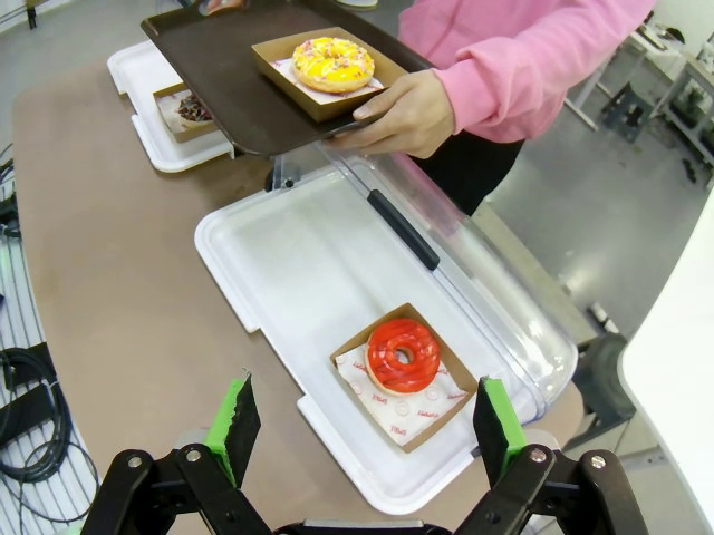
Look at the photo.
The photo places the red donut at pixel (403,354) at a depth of 0.48 meters.
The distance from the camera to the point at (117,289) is 0.48 meters.
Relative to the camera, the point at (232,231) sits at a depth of 0.54 meters.
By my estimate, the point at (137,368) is 0.44 meters from the camera.
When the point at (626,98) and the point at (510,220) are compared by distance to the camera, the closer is the point at (510,220).
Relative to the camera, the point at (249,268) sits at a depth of 0.52 meters.
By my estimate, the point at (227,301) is 0.50 meters from the camera.
